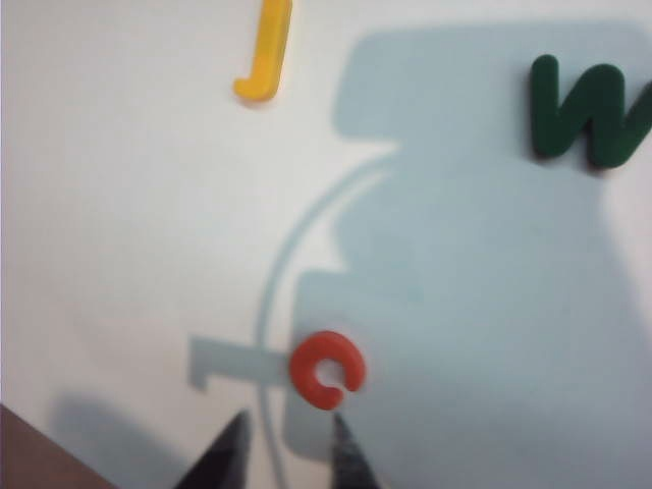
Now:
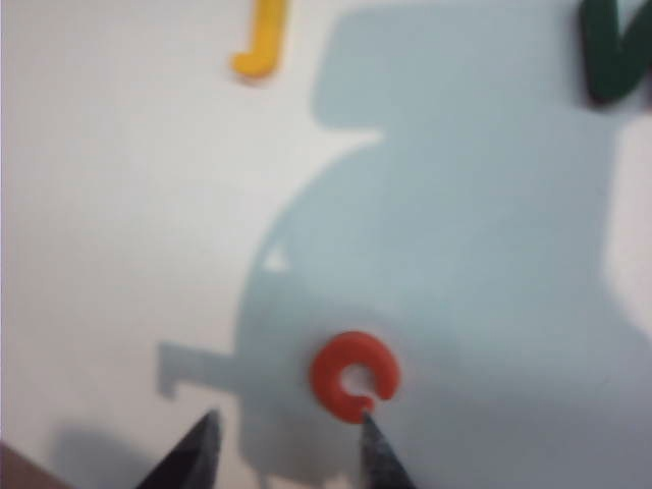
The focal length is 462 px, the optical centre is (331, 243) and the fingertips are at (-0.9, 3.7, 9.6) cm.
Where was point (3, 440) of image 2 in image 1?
[3, 404]
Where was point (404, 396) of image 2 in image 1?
[368, 390]
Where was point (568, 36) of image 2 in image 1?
[520, 98]
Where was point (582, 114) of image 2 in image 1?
[526, 166]
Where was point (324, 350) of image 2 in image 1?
[303, 344]
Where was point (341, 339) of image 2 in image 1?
[318, 337]
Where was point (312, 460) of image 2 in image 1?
[287, 438]
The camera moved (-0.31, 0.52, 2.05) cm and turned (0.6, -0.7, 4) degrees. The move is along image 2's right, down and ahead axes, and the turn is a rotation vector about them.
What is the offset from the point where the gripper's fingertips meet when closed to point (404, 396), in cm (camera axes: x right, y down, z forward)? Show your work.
Match in image 1: (368, 390)
Lens distortion: small
Corrected for the turn = (368, 390) rotated by (-0.6, 0.7, -4) degrees = (384, 392)
Disparity in x = 384 − 404 = -20 px
Pixels from centre = 384 − 331 = 53 px
Depth = (focal length × move right − pixels from centre × move ahead) / disparity = (462 × (-0.31) − 53 × 2.05) / (-20) = (-143.22 − 108.65) / (-20) = -251.87 / (-20) = 12.6 cm
Right of the camera = (x − centre x) × depth / focal length = (404 − 331) × 12.6 / 462 = 2.0 cm
Down from the camera = (y − centre y) × depth / focal length = (396 − 243) × 12.6 / 462 = 4.2 cm
From the fingertips = (right, down, depth) − fingertips = (2.0, 4.2, 12.6) − (-0.9, 3.7, 9.6) = (2.9, 0.5, 3.0) cm
Would the fingertips close on that exact spot? no
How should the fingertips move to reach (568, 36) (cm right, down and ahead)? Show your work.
Match in image 1: (520, 98)
Lens distortion: small
Corrected for the turn = (520, 98) rotated by (-0.6, 0.7, -4) degrees = (516, 90)
Disparity in y = 90 − 36 = 54 px
Pixels from centre = 90 − 243 = -153 px
Depth = (focal length × move down − pixels from centre × move ahead) / disparity = (462 × 0.52 − (-153) × 2.05) / 54 = (240.24 − (-313.65)) / 54 = 553.89 / 54 = 10.3 cm
Right of the camera = (x − centre x) × depth / focal length = (568 − 331) × 10.3 / 462 = 5.3 cm
Down from the camera = (y − centre y) × depth / focal length = (36 − 243) × 10.3 / 462 = -4.6 cm
From the fingertips = (right, down, depth) − fingertips = (5.3, -4.6, 10.3) − (-0.9, 3.7, 9.6) = (6.2, -8.3, 0.7) cm
Would the fingertips close on that exact spot? no
